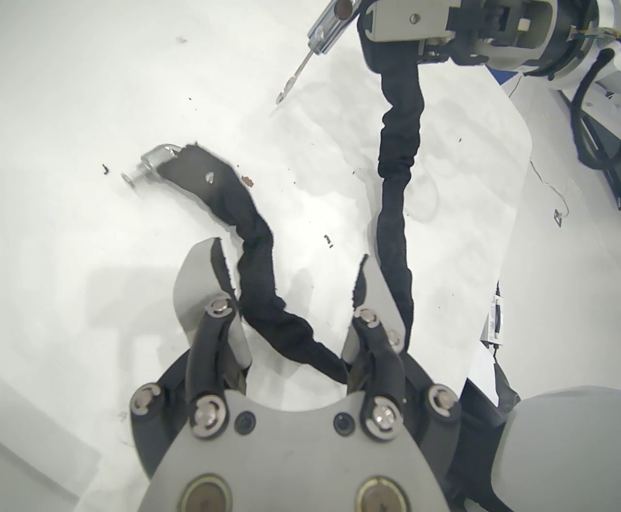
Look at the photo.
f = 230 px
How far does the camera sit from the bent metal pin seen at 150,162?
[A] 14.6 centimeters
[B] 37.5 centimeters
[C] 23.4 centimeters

[A] 14.6 centimeters

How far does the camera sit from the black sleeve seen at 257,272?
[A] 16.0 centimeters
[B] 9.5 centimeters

[A] 16.0 centimeters

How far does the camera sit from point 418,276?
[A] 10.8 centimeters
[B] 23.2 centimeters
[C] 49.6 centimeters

[B] 23.2 centimeters

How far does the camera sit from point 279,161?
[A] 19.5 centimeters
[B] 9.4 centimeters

[A] 19.5 centimeters

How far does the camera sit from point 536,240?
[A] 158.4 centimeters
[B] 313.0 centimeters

[A] 158.4 centimeters

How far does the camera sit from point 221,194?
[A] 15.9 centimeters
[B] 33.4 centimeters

[A] 15.9 centimeters

